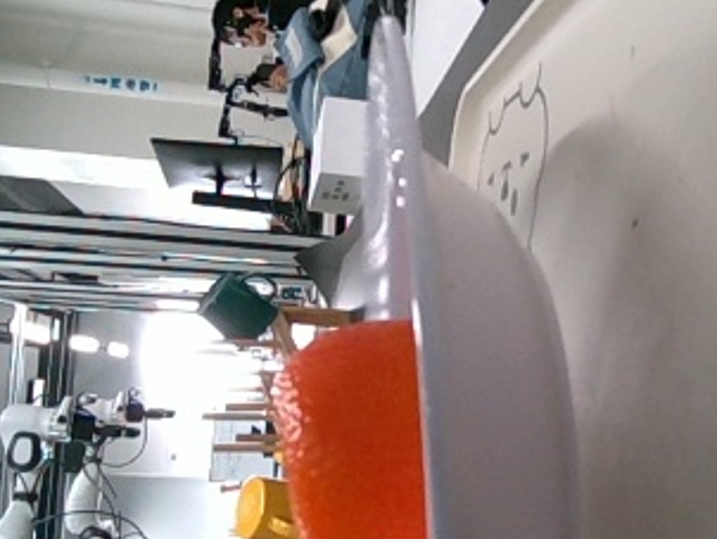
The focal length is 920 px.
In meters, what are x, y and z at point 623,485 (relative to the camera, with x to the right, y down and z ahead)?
(0.066, 0.054, 0.220)

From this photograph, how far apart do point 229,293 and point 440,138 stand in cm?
57.3

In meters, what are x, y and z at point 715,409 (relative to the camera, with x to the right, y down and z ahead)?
(0.071, 0.028, 0.175)

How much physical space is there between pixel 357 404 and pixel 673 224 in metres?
0.082

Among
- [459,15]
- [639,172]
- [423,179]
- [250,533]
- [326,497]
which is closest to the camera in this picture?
[423,179]

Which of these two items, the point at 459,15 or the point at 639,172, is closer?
the point at 639,172

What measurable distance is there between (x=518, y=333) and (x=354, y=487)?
0.161 ft

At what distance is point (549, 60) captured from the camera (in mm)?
312

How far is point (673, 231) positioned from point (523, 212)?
13.3cm

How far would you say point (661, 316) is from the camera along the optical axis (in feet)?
0.671

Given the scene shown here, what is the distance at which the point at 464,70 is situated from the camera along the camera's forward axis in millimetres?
517

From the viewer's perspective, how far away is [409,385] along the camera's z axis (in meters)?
0.199

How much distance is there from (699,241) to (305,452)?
9.6cm

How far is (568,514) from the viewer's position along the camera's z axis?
17.0 centimetres

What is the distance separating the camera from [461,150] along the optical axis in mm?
445

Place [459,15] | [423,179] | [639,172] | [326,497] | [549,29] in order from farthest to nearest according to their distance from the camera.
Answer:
[459,15] > [549,29] > [639,172] > [326,497] > [423,179]

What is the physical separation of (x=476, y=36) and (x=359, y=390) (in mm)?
327

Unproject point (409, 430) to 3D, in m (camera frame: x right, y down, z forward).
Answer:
(0.011, 0.034, 0.194)

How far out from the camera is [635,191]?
0.225m

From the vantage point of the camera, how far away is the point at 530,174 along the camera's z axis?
1.071ft

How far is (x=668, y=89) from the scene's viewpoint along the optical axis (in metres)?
0.210

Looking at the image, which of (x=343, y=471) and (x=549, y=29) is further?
(x=549, y=29)
